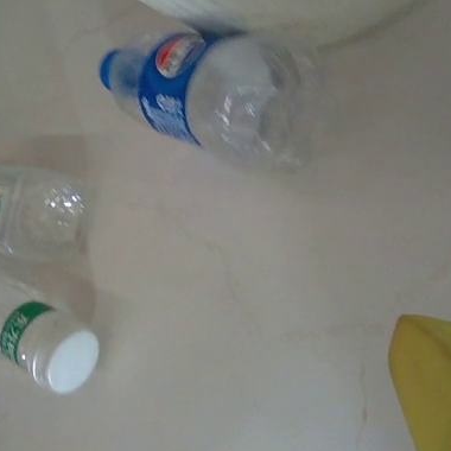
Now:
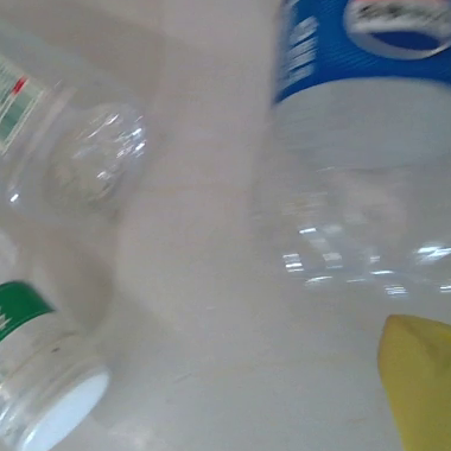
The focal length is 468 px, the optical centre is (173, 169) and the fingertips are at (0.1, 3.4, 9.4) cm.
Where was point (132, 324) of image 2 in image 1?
[108, 307]
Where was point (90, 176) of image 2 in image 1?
[56, 228]
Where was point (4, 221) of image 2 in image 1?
[23, 276]
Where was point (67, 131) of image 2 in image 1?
[26, 206]
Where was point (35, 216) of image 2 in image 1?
[26, 258]
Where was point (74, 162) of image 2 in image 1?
[41, 222]
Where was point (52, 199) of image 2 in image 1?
[36, 246]
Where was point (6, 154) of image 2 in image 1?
out of view
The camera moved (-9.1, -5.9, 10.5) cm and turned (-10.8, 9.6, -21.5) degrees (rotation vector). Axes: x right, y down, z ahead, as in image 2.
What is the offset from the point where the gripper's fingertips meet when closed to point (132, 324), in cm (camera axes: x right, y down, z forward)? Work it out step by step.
In image 1: (108, 307)
Lens distortion: small
Corrected for the turn = (108, 307) rotated by (10.8, -9.6, 21.5) degrees = (-1, 173)
Disparity in y = 173 - 324 = -151 px
Pixels from centre = 173 - 169 = 4 px
Depth = (focal length * move down - pixels from centre * move ahead) / disparity = (468 * (-5.9) - 4 * 10.5) / (-151) = (-2761.2 - 42) / (-151) = -2803.2 / (-151) = 18.6 cm
Right of the camera = (x - centre x) * depth / focal length = (132 - 173) * 18.6 / 468 = -1.6 cm
Down from the camera = (y - centre y) * depth / focal length = (324 - 169) * 18.6 / 468 = 6.2 cm
From the fingertips = (right, down, depth) - fingertips = (-1.6, 6.2, 18.6) - (0.1, 3.4, 9.4) = (-1.7, 2.8, 9.2) cm
Between the fingers? no
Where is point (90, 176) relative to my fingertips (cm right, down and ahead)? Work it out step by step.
In image 1: (56, 228)
Lens distortion: small
Corrected for the turn = (56, 228) rotated by (10.8, -9.6, 21.5) degrees = (-28, 77)
Disparity in x = -28 - 90 = -118 px
Pixels from centre = -28 - 173 = -201 px
Depth = (focal length * move right - pixels from centre * move ahead) / disparity = (468 * (-9.1) - (-201) * 10.5) / (-118) = (-4258.8 - (-2110.5)) / (-118) = -2148.3 / (-118) = 18.2 cm
Right of the camera = (x - centre x) * depth / focal length = (90 - 173) * 18.2 / 468 = -3.2 cm
Down from the camera = (y - centre y) * depth / focal length = (176 - 169) * 18.2 / 468 = 0.3 cm
From the fingertips = (right, down, depth) - fingertips = (-3.2, 0.3, 18.2) - (0.1, 3.4, 9.4) = (-3.3, -3.1, 8.8) cm
Between the fingers? no
